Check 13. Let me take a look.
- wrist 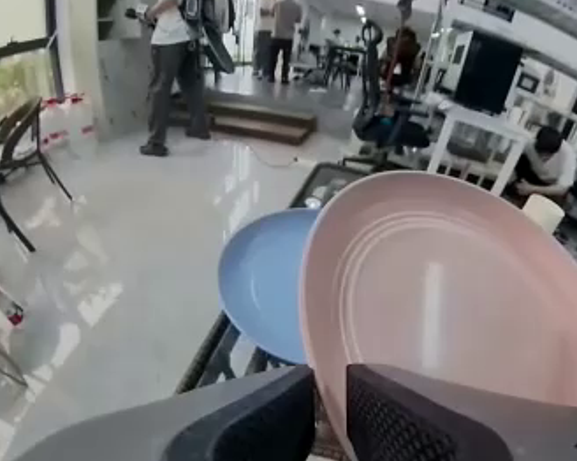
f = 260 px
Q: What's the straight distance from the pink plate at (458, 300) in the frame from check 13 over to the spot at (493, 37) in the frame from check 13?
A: Roughly 184.4 centimeters.
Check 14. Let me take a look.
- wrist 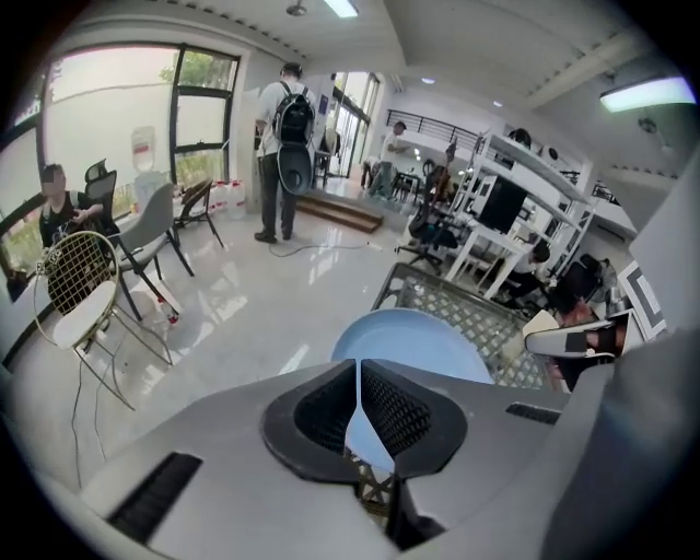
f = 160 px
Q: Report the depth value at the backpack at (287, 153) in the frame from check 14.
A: Roughly 122.3 centimeters.
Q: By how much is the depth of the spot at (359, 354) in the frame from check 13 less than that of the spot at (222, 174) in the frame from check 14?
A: 191.3 centimeters.
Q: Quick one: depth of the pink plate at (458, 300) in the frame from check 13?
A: Roughly 14.9 centimeters.
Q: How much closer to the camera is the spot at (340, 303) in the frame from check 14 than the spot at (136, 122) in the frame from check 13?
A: 135.7 centimeters.
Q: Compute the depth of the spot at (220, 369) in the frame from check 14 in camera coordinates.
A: Roughly 67.7 centimeters.
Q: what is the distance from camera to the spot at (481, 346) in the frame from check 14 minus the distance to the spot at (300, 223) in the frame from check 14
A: Roughly -190.1 centimeters.
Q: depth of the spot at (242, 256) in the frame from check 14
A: Roughly 143.1 centimeters.
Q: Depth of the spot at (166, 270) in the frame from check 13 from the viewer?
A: Roughly 122.6 centimeters.
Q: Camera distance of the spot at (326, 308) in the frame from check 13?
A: Roughly 13.6 centimeters.
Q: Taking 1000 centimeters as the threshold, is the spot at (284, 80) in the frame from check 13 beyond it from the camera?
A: No.
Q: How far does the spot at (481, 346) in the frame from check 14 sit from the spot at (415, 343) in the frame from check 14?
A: Roughly 22.4 centimeters.
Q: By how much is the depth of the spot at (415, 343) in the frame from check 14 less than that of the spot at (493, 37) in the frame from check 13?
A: 80.1 centimeters.
